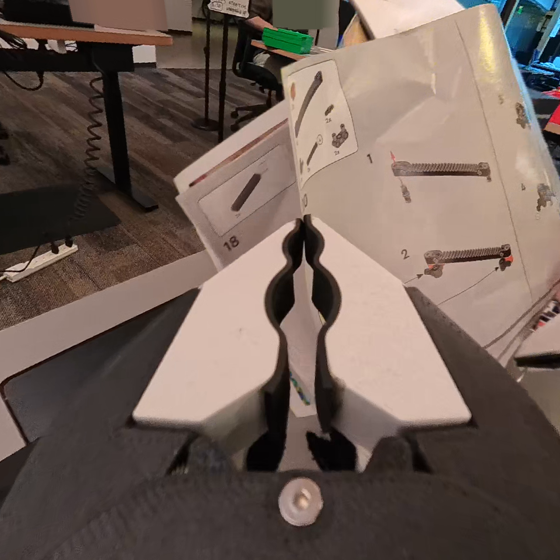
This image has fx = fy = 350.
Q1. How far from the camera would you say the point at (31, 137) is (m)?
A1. 2.303 m

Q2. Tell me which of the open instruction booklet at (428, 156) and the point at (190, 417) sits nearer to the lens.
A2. The point at (190, 417)

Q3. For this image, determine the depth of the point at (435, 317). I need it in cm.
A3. 8.4 cm

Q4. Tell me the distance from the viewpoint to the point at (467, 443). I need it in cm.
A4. 6.0 cm

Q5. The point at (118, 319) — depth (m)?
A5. 0.413 m

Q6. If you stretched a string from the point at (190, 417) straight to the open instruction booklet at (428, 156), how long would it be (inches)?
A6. 6.5 in

